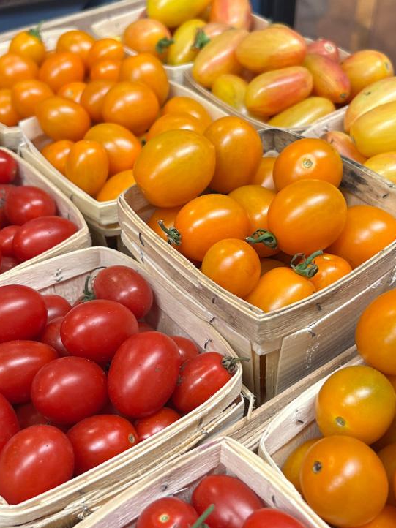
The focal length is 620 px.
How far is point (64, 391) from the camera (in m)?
0.250
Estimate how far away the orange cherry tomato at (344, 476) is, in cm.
20.9
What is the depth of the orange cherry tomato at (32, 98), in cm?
44.8
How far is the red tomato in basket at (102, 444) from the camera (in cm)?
24.5
